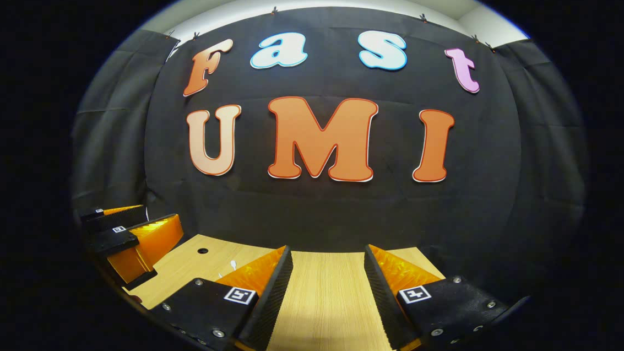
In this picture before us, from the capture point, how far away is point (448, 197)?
1.596ft

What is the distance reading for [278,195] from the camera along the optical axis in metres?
0.559

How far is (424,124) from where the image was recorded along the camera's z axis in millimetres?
450

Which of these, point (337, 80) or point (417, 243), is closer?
point (337, 80)

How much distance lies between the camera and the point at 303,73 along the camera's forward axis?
1.524 feet

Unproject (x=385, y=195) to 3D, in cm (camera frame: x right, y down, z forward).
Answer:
(22.9, 7.2, 51.7)

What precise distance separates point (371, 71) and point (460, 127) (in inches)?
14.73

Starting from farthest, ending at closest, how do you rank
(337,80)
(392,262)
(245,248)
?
(245,248) → (337,80) → (392,262)

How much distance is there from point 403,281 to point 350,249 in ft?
1.887

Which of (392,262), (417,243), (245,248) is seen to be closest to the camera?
(392,262)

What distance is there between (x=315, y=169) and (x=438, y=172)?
16.04 inches

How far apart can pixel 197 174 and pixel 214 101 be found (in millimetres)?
318

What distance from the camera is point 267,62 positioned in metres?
0.470

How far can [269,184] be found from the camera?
1.816ft

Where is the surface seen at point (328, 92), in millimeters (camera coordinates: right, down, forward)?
(45, -279, 469)

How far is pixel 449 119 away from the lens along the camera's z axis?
427 millimetres

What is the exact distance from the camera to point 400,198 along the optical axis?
513mm

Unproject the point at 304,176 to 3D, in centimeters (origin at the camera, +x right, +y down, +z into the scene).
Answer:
(-2.2, 0.2, 53.2)

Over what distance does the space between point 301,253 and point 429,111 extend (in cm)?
79.5

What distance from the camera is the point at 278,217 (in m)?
0.583

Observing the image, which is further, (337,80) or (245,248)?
(245,248)

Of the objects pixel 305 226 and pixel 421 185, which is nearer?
pixel 421 185

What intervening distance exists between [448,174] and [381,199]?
25.9cm
